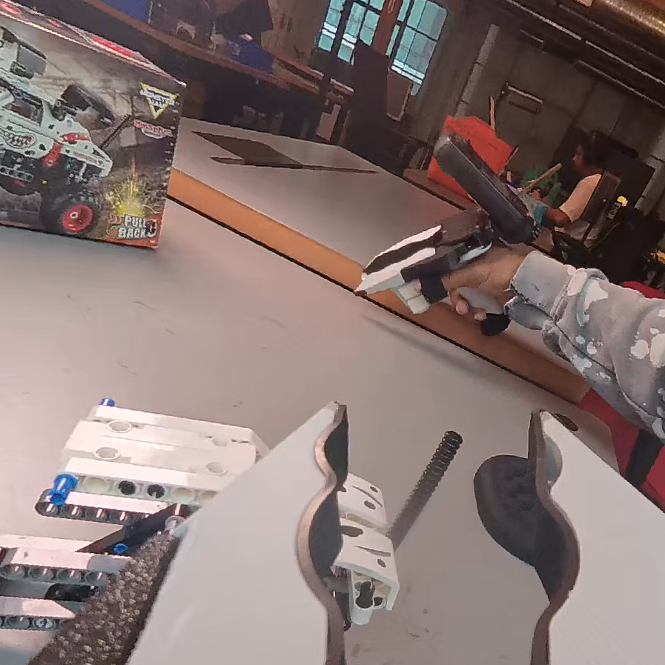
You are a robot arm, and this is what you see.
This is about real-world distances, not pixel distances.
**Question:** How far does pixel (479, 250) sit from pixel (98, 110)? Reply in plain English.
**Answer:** Pixel (98, 110) and pixel (479, 250) are 0.338 m apart.

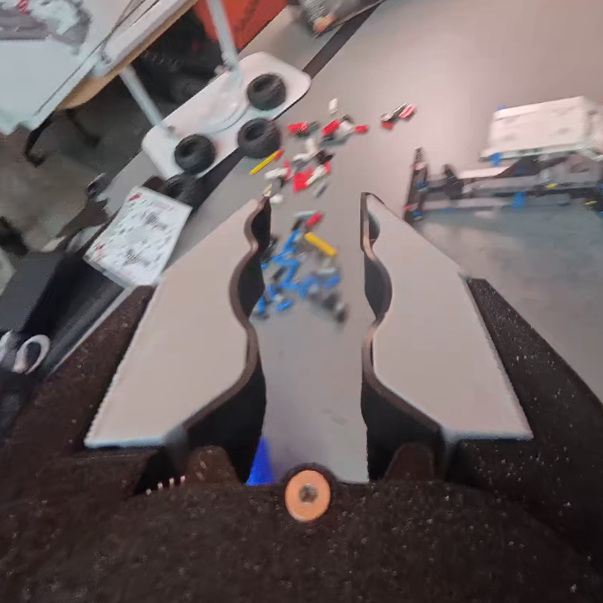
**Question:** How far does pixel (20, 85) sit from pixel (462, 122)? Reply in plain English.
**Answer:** Pixel (462, 122) and pixel (20, 85) are 0.404 m apart.

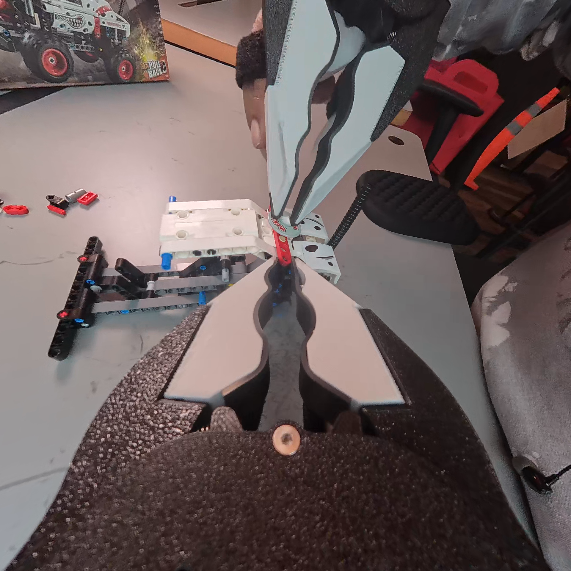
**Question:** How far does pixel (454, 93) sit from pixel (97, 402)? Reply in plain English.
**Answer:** Pixel (97, 402) and pixel (454, 93) are 1.000 m apart.

